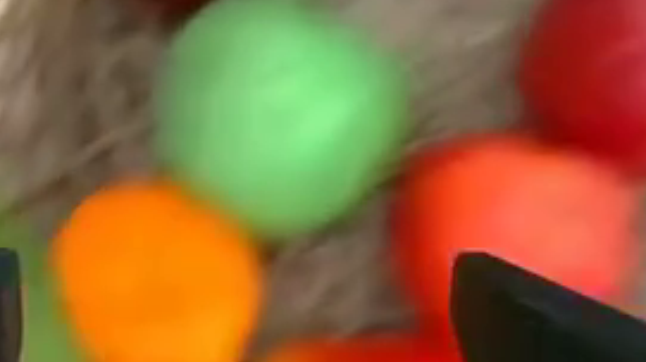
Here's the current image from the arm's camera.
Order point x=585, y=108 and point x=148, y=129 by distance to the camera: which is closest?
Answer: point x=585, y=108
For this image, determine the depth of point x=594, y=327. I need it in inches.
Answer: 3.5
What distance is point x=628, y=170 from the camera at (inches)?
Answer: 10.5
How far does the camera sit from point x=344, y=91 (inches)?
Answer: 9.2
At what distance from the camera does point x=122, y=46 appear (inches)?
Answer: 11.9
